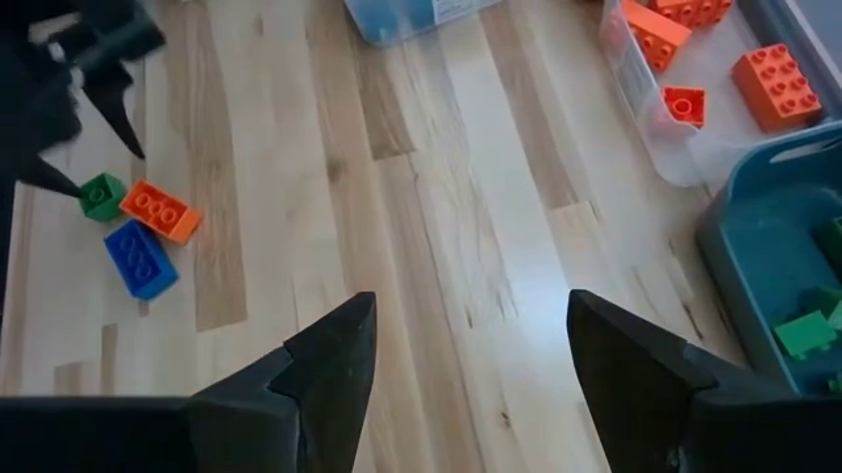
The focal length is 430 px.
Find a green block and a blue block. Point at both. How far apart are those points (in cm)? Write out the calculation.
Green block: at (103, 189), depth ~ 39.6 cm
Blue block: at (141, 260), depth ~ 36.1 cm
Gap across the image ~ 8.8 cm
Depth gap = 39.6 - 36.1 = 3.5 cm
Distance = sqrt(gap across the image**2 + depth gap**2) = sqrt(8.8**2 + 3.5**2) = 9.5 cm
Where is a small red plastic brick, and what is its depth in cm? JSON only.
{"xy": [682, 97], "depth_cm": 34.7}
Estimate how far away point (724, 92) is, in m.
0.365
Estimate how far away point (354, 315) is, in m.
0.090
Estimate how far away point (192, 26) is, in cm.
46.4
